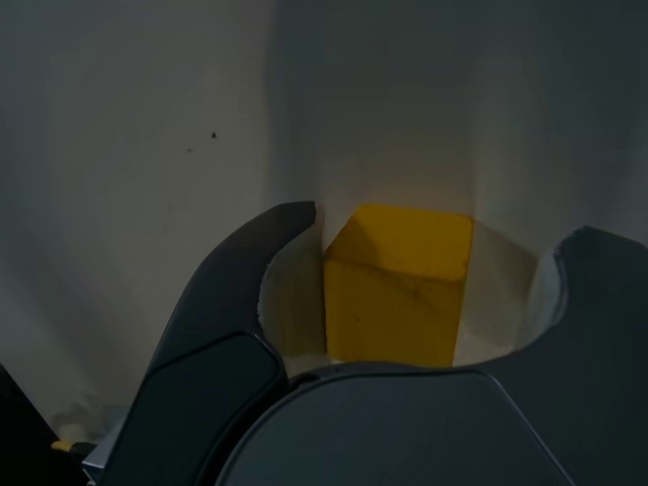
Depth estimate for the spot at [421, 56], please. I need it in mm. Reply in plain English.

The distance from the camera to the spot at [421, 56] is 118 mm.

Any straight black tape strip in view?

no

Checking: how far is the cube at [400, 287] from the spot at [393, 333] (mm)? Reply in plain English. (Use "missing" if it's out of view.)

The estimated distance from the spot at [393, 333] to the cube at [400, 287] is 16 mm.

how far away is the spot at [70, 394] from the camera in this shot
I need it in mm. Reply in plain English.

The spot at [70, 394] appears at a camera distance of 348 mm.

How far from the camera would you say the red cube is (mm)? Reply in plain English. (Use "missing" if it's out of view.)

missing

